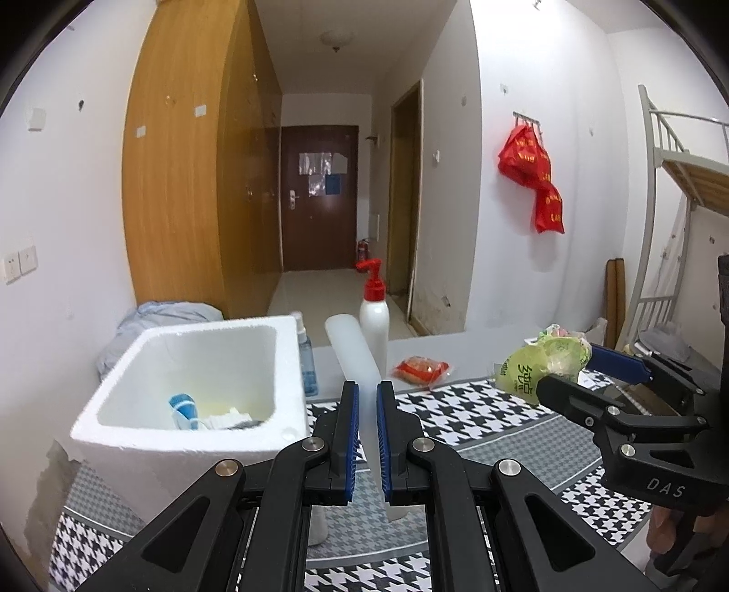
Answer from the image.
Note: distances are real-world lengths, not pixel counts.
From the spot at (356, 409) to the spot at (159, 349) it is 25.2 cm.
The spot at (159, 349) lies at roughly 23.5 cm from the camera.
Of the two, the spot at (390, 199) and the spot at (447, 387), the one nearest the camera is the spot at (447, 387).
